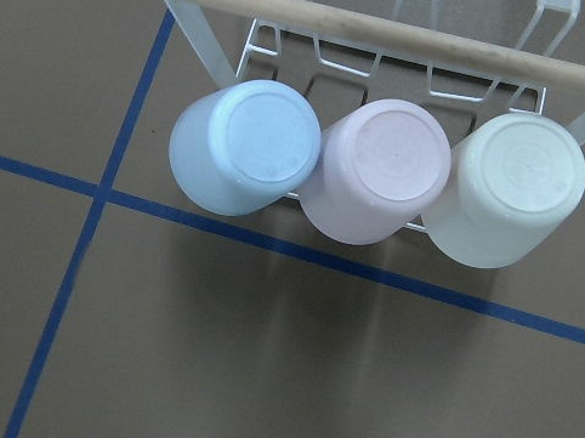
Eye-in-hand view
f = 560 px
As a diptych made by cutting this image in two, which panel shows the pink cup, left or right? right
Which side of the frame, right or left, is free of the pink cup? left
